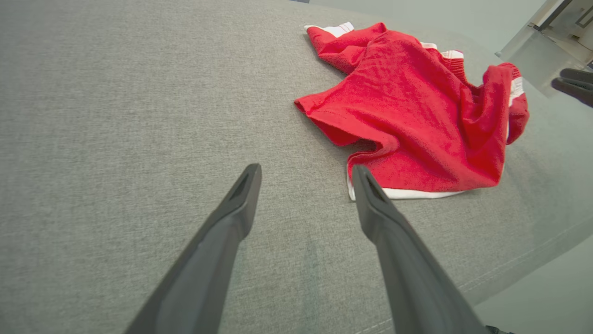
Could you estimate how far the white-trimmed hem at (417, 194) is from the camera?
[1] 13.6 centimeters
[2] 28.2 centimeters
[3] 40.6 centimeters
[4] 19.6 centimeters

[4] 19.6 centimeters

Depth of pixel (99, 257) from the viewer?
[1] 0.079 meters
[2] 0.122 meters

[2] 0.122 meters

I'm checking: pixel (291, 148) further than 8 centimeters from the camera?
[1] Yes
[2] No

[1] Yes

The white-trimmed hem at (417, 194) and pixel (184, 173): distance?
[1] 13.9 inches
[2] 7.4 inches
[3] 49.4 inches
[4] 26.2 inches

[2] 7.4 inches

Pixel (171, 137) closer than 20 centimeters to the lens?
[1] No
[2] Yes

[2] Yes

